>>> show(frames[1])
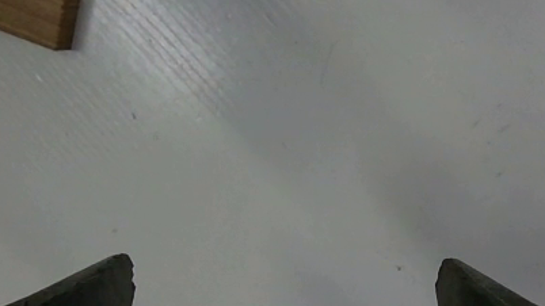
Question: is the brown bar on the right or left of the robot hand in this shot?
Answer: left

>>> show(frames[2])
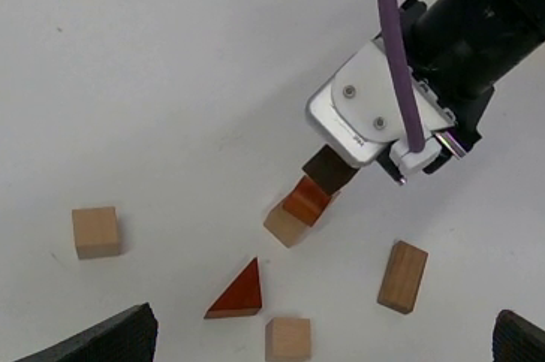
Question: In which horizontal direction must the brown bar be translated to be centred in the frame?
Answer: left

